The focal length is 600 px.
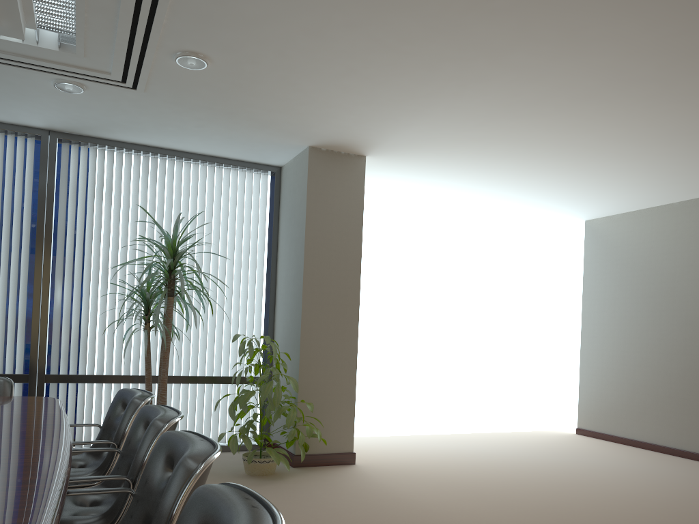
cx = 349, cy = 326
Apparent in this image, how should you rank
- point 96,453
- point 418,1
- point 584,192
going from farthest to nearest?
point 584,192, point 96,453, point 418,1

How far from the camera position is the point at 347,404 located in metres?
5.88

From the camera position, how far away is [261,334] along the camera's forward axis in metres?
6.55

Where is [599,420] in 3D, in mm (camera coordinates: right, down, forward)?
(3403, 1288, 8189)

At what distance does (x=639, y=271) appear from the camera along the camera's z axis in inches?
303

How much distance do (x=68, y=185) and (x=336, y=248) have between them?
8.65 ft

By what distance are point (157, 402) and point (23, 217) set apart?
215 centimetres

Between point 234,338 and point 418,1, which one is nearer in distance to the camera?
point 418,1

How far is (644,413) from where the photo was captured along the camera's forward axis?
7.56m

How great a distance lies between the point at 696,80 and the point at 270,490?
4.22 m

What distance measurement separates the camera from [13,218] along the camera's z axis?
556 cm

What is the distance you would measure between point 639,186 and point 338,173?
11.2 feet

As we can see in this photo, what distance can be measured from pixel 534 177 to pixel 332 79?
10.1 feet

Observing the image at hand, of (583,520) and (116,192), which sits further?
(116,192)

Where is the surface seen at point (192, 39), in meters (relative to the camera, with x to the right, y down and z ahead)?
(-0.96, -1.76, 3.70)

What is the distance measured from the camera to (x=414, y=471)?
5.70m

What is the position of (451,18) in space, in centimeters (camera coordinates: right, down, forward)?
(56, -170, 333)

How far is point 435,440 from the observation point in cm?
750

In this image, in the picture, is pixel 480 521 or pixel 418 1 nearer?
pixel 418 1

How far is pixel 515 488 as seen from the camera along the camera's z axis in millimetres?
5229

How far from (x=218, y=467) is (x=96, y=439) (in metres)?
1.81

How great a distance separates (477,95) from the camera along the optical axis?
435 centimetres

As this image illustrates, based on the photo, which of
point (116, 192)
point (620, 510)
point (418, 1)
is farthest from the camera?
point (116, 192)
